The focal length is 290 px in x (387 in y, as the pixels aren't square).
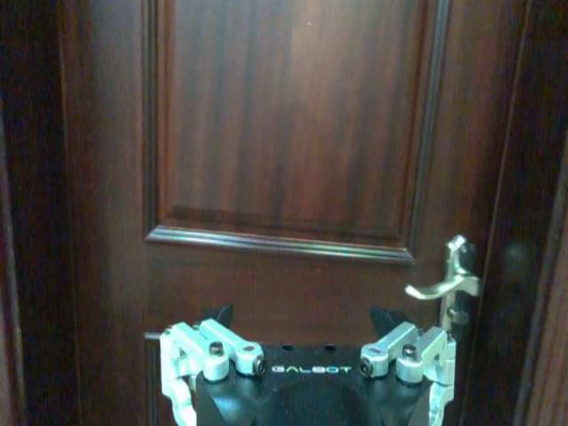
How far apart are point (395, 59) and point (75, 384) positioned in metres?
0.639

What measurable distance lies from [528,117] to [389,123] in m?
0.184

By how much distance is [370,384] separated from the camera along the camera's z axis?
0.114 m

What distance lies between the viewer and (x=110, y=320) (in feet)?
1.537

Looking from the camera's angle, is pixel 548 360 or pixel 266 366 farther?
pixel 548 360

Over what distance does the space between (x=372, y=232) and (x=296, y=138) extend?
162 mm

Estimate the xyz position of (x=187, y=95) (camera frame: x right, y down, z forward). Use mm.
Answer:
(-148, -134, 427)

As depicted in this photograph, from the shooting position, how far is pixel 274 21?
414 millimetres

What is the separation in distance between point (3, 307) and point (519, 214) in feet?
2.261

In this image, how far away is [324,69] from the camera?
1.385ft

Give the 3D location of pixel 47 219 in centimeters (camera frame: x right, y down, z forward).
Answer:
(-33.6, 0.4, 40.1)

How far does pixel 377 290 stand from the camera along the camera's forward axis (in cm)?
46.3

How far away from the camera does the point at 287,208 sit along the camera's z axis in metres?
0.448

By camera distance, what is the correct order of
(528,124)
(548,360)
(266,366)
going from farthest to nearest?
(528,124) → (548,360) → (266,366)

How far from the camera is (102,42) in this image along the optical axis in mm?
412

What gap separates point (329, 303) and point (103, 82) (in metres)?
0.425

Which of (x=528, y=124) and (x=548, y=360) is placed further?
(x=528, y=124)

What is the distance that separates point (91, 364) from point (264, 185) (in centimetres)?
36.7

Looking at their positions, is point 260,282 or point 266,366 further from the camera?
point 260,282

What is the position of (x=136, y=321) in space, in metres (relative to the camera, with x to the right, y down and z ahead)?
(-0.247, 0.131, 0.470)

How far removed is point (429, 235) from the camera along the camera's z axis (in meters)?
0.453

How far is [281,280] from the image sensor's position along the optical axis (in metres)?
0.461

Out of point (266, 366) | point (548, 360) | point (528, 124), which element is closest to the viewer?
point (266, 366)
